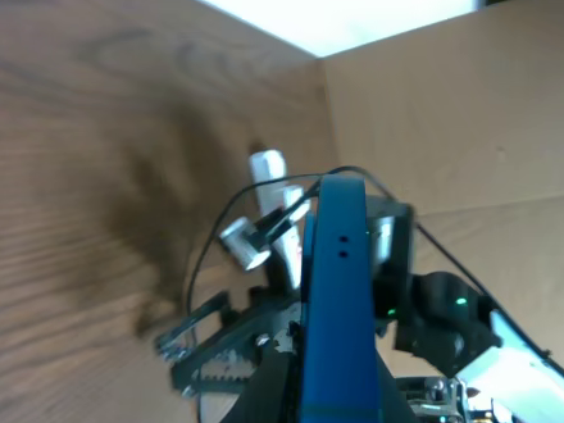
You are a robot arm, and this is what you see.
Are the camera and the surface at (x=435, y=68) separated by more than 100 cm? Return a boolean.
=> False
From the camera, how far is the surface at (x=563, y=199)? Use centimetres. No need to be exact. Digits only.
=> 80
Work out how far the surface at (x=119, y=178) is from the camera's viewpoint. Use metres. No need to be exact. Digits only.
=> 0.40
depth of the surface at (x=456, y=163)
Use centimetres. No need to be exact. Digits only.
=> 89
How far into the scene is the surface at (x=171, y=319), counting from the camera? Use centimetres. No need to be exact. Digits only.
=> 43
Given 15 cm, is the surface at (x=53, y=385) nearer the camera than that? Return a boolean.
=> False
